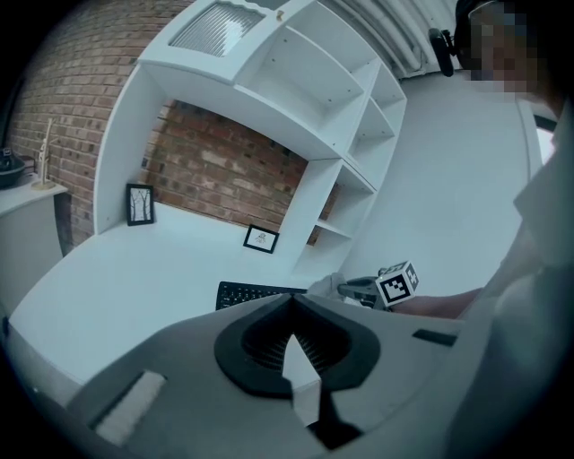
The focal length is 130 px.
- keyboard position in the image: [254, 293]
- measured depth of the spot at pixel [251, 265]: 507 mm
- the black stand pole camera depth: black stand pole not visible
